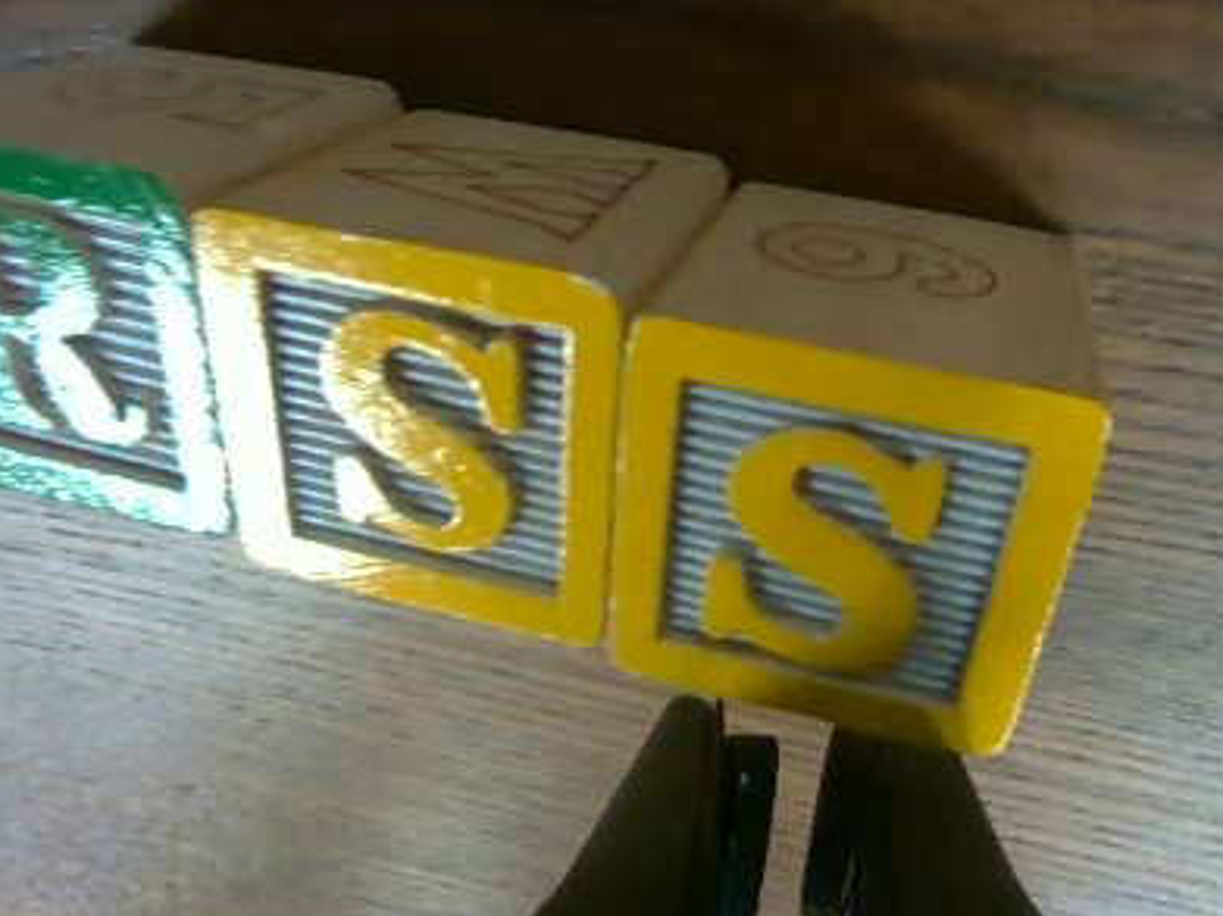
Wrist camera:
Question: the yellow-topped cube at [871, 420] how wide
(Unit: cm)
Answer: Maybe 2.9 centimetres.

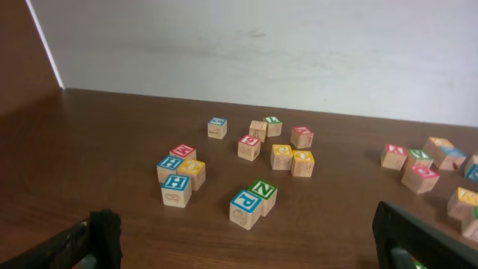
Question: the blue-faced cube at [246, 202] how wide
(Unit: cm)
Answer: Maybe 3.9 centimetres.

